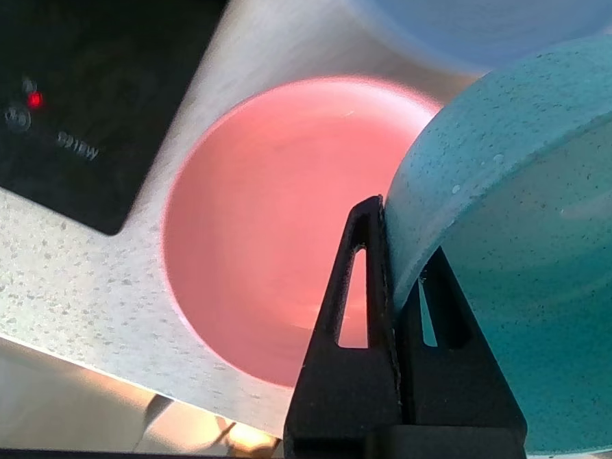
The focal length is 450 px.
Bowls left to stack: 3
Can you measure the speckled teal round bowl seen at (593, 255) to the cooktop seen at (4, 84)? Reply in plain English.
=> Measured point to point, the speckled teal round bowl seen at (593, 255) and the cooktop seen at (4, 84) are 31.0 cm apart.
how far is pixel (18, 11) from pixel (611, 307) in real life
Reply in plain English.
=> Between pixel (611, 307) and pixel (18, 11), the distance is 32.2 cm.
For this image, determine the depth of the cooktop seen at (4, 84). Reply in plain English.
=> In this image, the depth of the cooktop seen at (4, 84) is roughly 25.7 cm.
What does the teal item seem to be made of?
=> It seems to be made of speckled plastic.
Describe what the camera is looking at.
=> A black gripper is holding a speckled teal bowl by its rim above a pale speckled counter. A pink round dish sits on the counter below, with a blurry light blue item at the top edge. A flat black device with a small red light is in the upper left.
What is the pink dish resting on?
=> The pink dish is resting on a pale speckled countertop.
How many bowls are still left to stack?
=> 3 bowls
